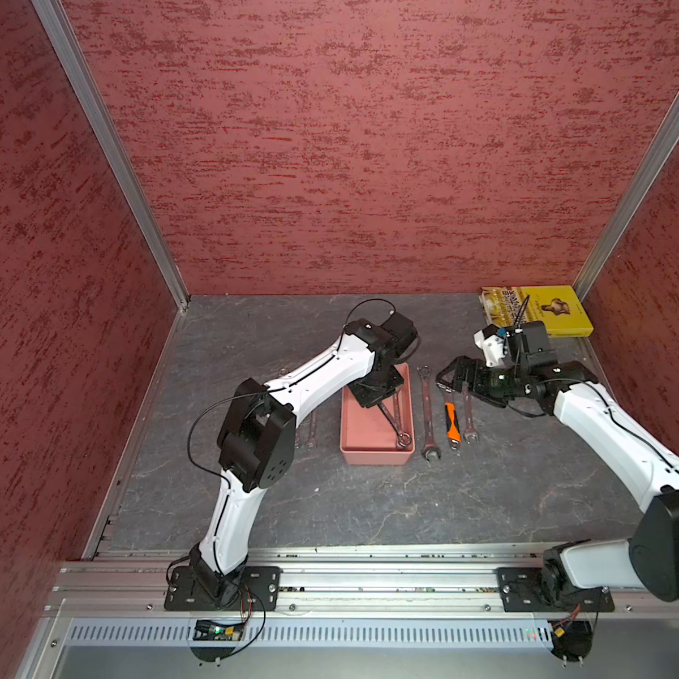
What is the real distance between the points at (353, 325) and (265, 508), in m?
0.453
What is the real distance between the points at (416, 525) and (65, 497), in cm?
68.5
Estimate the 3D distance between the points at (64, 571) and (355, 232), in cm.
96.3
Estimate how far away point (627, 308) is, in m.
1.036
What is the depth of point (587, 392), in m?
0.568
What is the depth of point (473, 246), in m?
1.125
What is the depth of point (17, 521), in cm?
67.2
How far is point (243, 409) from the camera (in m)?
0.538
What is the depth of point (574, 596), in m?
0.690
